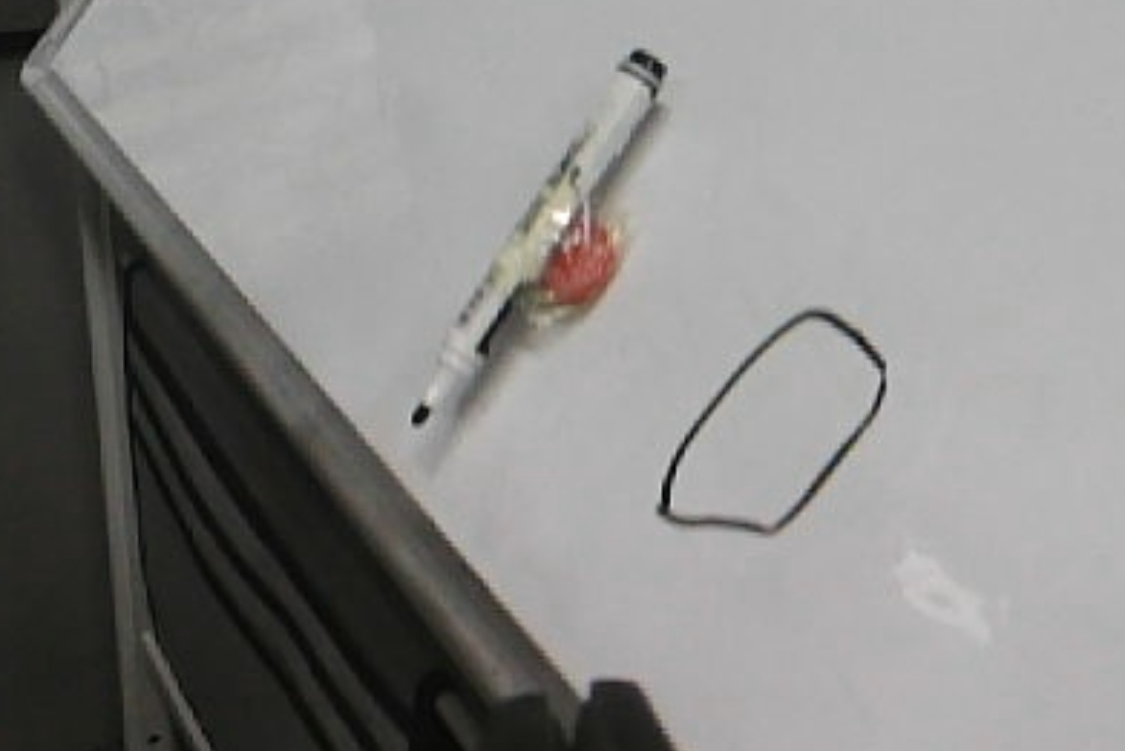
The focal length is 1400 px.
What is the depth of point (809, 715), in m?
0.34
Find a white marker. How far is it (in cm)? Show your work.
Position in the image: (628, 105)
Edges: (416, 424), (654, 58)
Apparent size = √((654 - 416)² + (424 - 58)²) = 437 px
Physical size ≈ 13.5 cm
Depth = focal length · physical size / apparent size = 1400 · 13.5 / 437 = 43.2 cm
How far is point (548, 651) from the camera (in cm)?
39.9
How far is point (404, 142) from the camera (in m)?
0.54
